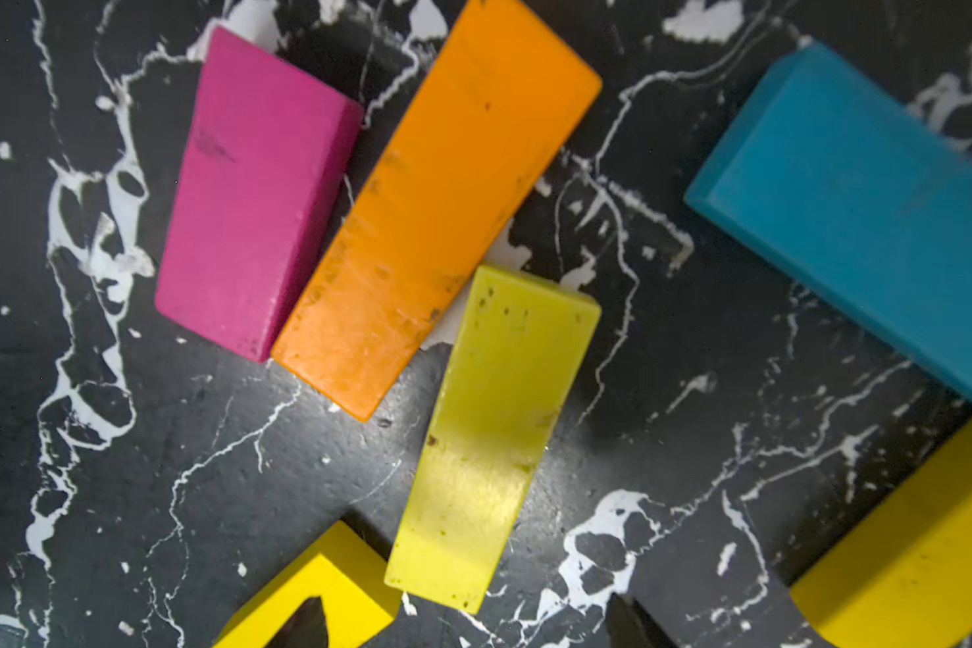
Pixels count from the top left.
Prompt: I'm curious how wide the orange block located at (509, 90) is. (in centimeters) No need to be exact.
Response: approximately 3 centimeters

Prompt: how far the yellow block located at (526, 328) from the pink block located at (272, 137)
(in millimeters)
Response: approximately 64 millimeters

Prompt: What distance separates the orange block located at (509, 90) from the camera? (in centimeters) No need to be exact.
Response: approximately 9 centimeters

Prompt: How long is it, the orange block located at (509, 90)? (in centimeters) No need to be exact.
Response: approximately 9 centimeters

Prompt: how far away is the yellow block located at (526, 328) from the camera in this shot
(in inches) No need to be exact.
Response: approximately 4 inches

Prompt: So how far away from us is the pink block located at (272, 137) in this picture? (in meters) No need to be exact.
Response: approximately 0.09 meters

